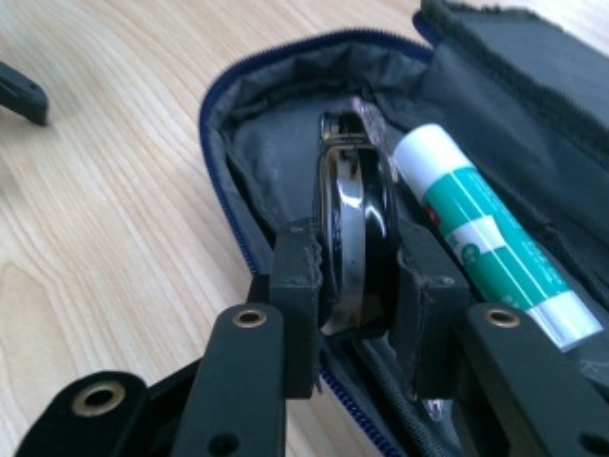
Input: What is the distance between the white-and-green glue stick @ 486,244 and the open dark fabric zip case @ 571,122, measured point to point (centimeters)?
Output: Straight line: 5.5 cm.
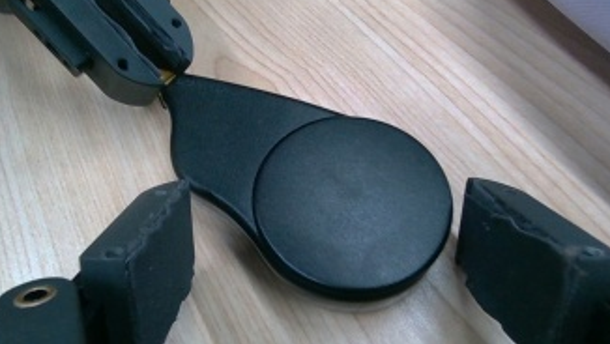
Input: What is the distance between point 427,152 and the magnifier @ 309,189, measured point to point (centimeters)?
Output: Straight line: 3.1 cm.
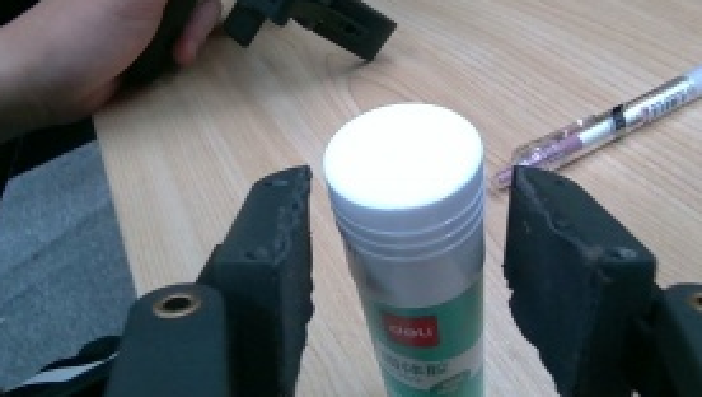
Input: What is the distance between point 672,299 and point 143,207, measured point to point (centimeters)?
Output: Straight line: 21.2 cm.
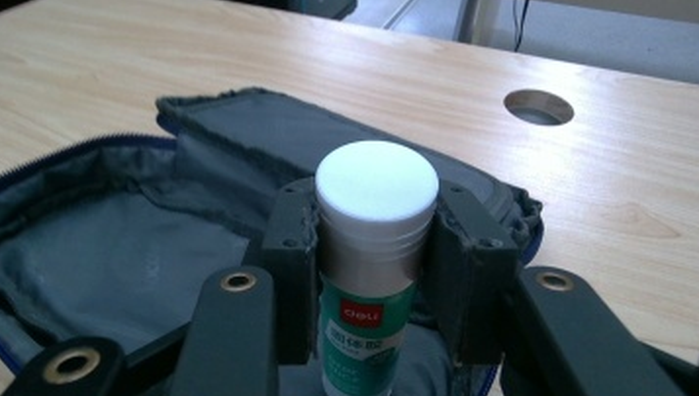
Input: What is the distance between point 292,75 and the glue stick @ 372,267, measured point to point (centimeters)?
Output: Straight line: 29.5 cm.
